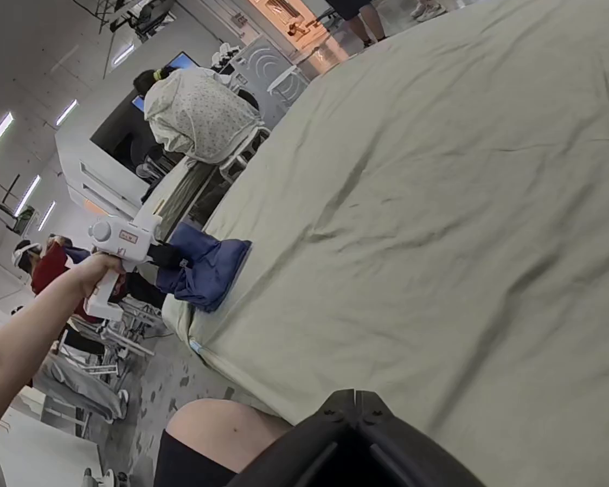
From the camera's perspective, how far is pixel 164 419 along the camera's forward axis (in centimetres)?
161.5

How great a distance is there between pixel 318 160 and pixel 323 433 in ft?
2.079

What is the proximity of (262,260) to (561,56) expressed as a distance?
2.111 feet

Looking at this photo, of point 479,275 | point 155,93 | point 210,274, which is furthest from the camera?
point 155,93

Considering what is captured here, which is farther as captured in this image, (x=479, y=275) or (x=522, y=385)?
(x=479, y=275)

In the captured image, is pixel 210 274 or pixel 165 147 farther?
pixel 165 147

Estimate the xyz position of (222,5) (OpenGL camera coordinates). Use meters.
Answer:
(-2.308, 5.998, -6.226)

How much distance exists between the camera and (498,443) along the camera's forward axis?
16.2 cm

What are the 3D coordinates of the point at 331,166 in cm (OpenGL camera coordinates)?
(5.0, 15.5, -60.5)

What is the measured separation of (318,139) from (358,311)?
1.745 ft

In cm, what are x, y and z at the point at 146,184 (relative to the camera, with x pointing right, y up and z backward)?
(-330.9, 123.8, -589.6)

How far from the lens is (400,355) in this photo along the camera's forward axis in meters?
0.269

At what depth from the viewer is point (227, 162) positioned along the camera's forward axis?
158.6cm

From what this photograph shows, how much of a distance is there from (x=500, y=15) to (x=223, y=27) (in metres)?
8.054

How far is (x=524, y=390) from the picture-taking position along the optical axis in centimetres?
17.0

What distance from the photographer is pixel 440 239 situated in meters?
0.313

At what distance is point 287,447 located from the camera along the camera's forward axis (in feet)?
0.244

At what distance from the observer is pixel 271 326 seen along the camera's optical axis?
44.1cm

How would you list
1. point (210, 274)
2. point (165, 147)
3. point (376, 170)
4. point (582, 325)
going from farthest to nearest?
point (165, 147) > point (210, 274) > point (376, 170) > point (582, 325)

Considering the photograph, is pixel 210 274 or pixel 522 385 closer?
pixel 522 385

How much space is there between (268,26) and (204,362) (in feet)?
28.138

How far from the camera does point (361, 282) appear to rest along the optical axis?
362 mm

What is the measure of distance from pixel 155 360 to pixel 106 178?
16.876ft
